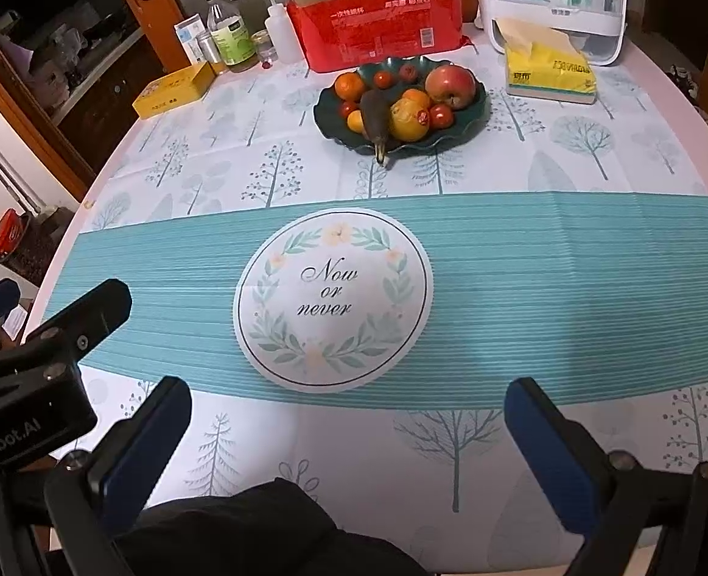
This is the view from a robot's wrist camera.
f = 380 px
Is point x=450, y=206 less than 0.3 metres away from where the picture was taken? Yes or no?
no
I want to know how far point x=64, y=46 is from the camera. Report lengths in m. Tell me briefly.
The depth of point x=64, y=46 is 1.023 metres.
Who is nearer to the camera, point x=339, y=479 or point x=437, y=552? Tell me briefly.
Weighing point x=339, y=479 against point x=437, y=552 for camera distance, the nearer is point x=437, y=552.
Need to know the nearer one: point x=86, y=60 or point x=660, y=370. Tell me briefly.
The nearer to the camera, of point x=86, y=60 and point x=660, y=370, is point x=660, y=370.
